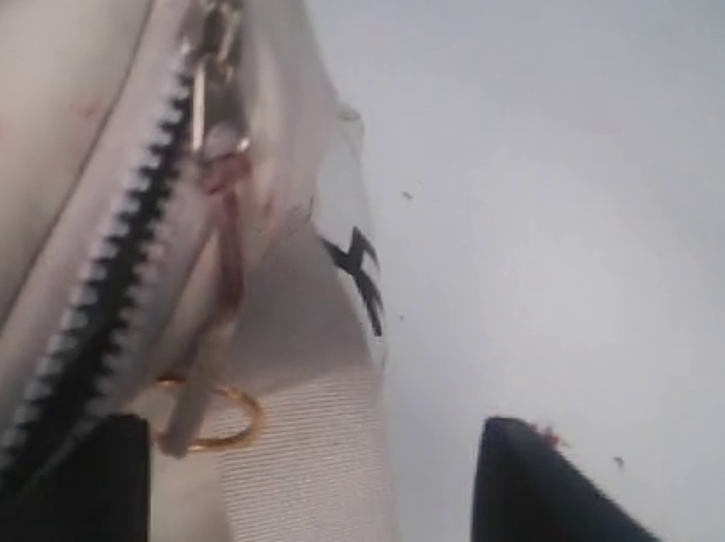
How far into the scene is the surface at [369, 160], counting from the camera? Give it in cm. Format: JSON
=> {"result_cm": 33.6}
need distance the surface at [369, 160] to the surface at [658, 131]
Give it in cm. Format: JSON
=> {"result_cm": 16.7}
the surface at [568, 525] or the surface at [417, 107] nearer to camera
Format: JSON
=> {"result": "surface at [568, 525]"}
